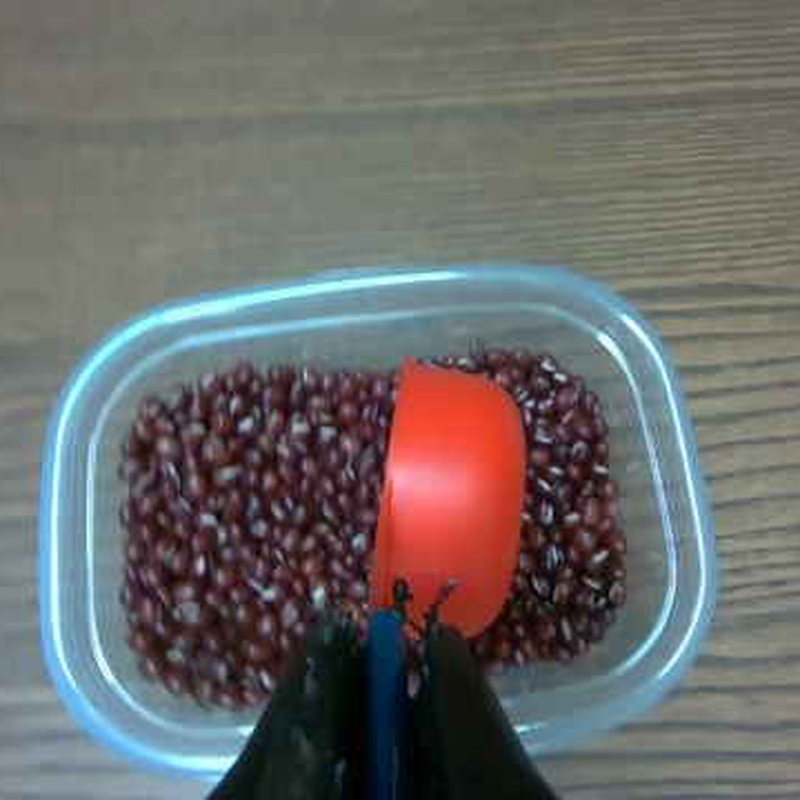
For the TCP to aim directly at the bowl @ (361, 318), the required in-plane correction is 13 mm left and 9 mm up.
Measured along the approach axis, the fingertips are short of the bowl @ (361, 318) by 113 mm.
